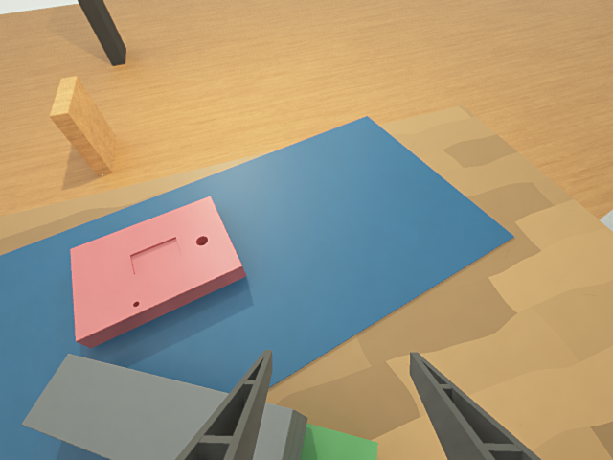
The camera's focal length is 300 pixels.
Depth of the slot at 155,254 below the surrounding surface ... 3 millimetres
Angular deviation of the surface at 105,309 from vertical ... 90 degrees
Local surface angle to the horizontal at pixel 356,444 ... 0 degrees
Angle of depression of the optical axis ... 54 degrees
